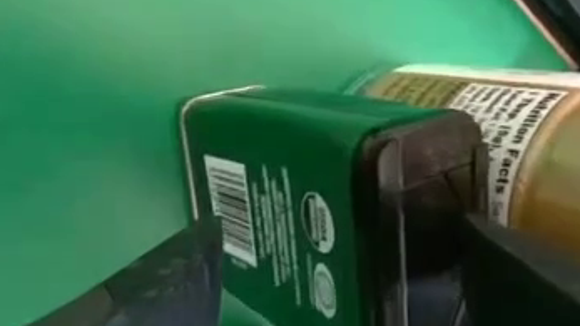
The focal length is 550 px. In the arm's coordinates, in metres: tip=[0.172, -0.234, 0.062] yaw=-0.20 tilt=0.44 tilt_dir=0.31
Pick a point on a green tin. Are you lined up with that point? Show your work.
Green tin: pixel (306, 231)
Going straight down, the gripper lands at: (343, 249)
Gap right in the picture ≈ -0.005 m
Gap up in the picture ≈ 0.002 m
Picture right, in the arm's axes = (cos(yaw), sin(yaw)) = (cos(-0.20), sin(-0.20)) = (0.980, -0.199)
Picture up, in the arm's axes = (-sin(yaw), cos(yaw)) = (0.199, 0.980)
Move = gap right * picture right + gap up * picture up = -0.005 * (0.980, -0.199) + 0.002 * (0.199, 0.980) = (-0.005, 0.003) m
New position = tip + move = (0.172, -0.234) + (-0.005, 0.003) = (0.167, -0.231) m
Length of the move = sqrt((-0.005)^2 + 0.003^2) = 0.006 m
Lined up (within 0.02 m)? 0.006 < 0.02, so yes
